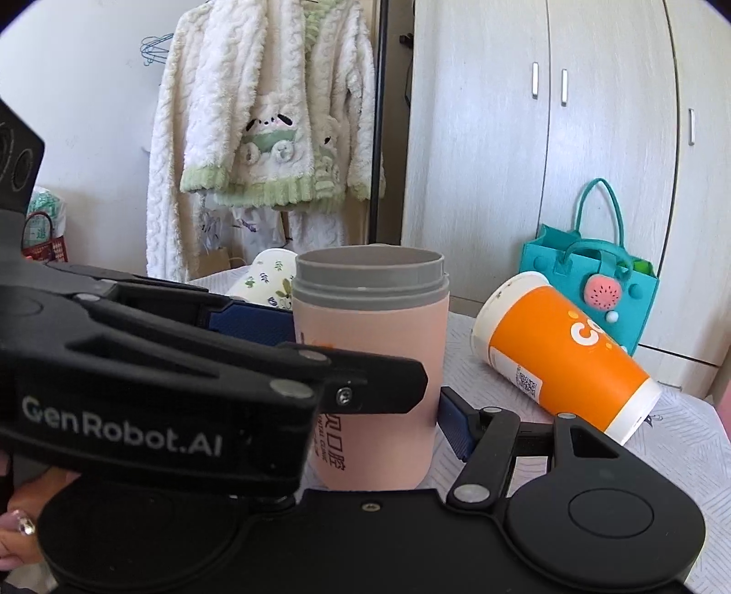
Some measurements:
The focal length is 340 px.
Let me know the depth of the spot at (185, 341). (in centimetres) about 5.8 centimetres
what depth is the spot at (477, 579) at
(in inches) about 1.4 inches
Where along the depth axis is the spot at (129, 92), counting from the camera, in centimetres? about 83.8 centimetres
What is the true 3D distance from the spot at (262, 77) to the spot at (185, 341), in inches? about 27.5 inches
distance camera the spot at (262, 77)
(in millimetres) about 530 millimetres
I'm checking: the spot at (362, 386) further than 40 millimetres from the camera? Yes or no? yes
